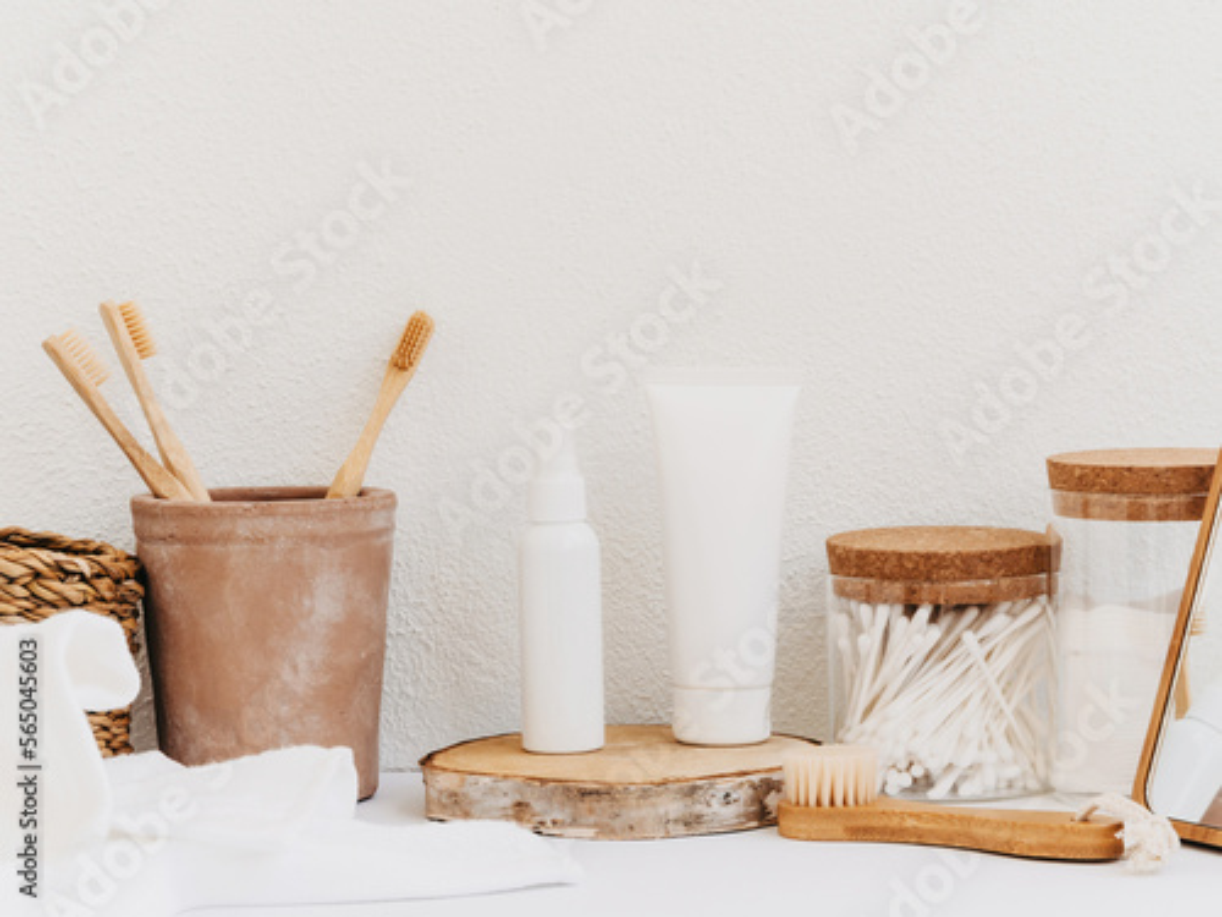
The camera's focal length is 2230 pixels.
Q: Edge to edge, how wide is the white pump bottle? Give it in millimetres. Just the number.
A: 35
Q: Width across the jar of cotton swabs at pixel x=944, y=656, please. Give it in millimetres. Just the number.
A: 98
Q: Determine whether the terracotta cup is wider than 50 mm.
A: yep
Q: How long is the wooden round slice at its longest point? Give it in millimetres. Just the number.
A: 148
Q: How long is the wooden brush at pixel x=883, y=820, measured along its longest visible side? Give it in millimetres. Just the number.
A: 140
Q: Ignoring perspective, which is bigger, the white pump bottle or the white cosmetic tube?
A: white cosmetic tube
